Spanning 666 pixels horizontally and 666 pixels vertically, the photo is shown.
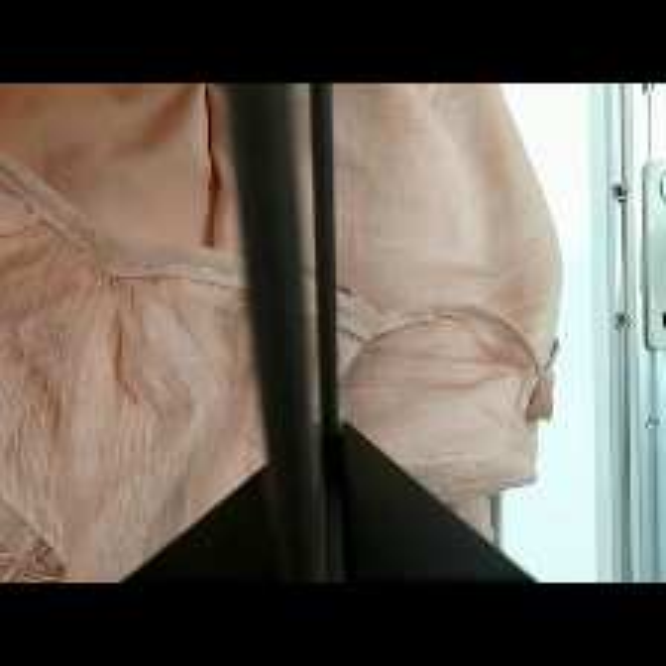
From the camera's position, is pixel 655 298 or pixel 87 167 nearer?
pixel 87 167

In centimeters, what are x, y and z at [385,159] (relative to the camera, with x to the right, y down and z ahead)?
(3.0, -7.6, 29.3)

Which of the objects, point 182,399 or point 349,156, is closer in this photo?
point 182,399

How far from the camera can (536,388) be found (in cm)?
28.0

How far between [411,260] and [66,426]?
0.489 ft

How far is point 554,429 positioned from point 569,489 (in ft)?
0.108

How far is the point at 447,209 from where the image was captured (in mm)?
306

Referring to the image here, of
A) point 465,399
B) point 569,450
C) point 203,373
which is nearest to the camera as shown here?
point 203,373

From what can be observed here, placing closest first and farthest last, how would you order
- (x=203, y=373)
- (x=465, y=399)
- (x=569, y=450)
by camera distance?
(x=203, y=373), (x=465, y=399), (x=569, y=450)

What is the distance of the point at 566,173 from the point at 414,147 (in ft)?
0.344

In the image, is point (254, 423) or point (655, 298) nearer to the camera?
point (254, 423)

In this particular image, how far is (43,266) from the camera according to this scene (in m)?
0.229

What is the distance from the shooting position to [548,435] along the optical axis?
36.0 cm

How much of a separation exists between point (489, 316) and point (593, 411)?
0.429ft

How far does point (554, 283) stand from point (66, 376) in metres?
0.210

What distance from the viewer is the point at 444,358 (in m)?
0.268

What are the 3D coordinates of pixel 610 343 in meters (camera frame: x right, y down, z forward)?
(0.157, -0.001, 0.374)

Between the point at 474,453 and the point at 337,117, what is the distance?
0.466 feet

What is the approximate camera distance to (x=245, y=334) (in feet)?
0.650

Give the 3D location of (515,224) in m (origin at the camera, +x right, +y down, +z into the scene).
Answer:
(0.093, -0.055, 0.325)

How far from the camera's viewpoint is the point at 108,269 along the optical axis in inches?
7.83

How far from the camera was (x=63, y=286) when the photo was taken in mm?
226

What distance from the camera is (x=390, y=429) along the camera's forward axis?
0.825 feet
